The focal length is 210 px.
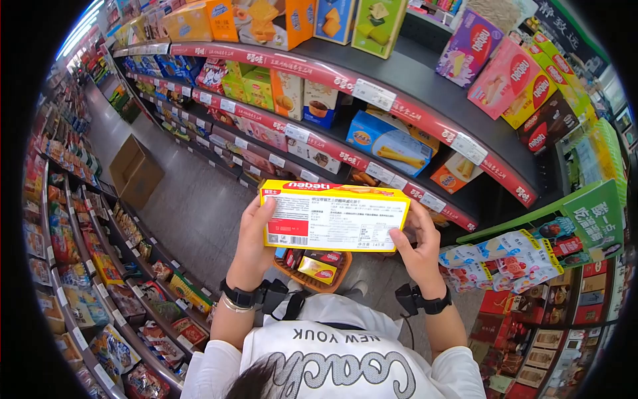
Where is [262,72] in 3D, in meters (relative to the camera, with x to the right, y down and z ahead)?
(-0.213, -0.381, 0.504)

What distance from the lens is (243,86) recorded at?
52.2 cm

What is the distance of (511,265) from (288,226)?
2.281 ft

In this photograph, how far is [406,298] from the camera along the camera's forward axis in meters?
0.317

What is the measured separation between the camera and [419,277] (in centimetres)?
27.8

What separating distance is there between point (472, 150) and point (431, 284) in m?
0.263

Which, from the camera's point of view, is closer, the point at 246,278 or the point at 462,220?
the point at 246,278

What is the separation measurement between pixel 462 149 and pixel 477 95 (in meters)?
0.155

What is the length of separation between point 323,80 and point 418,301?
0.453 m

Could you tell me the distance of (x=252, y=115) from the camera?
0.601 metres

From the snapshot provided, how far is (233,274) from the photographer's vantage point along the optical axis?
0.268 meters

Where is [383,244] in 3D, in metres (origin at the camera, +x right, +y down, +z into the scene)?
(0.072, 0.065, 0.288)

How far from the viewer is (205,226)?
144.7 centimetres

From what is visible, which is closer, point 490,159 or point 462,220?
point 490,159

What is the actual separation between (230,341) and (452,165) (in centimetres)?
64.1

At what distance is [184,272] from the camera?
3.845 ft

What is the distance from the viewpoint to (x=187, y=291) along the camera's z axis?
1058 mm

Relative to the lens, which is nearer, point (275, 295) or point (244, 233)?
point (244, 233)

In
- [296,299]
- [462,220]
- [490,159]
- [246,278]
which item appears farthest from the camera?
[462,220]

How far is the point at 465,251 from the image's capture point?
61.9cm

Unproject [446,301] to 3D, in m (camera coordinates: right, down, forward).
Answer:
(0.191, 0.172, 0.278)

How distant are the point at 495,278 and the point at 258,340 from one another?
87.1 centimetres

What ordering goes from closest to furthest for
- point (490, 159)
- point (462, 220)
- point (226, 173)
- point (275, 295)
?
1. point (275, 295)
2. point (490, 159)
3. point (462, 220)
4. point (226, 173)
